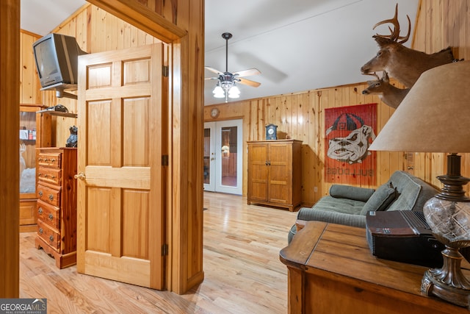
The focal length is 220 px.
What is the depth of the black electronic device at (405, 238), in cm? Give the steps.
Opposite edges: (366, 233), (444, 245)
Real size: about 30.7 cm
Size in pixels = sqrt((444 - 366)^2 + (245 - 233)^2) = 79 px
Depth = focal length * real size / size in pixels = 220 * 30.7 / 79 = 85.5 cm
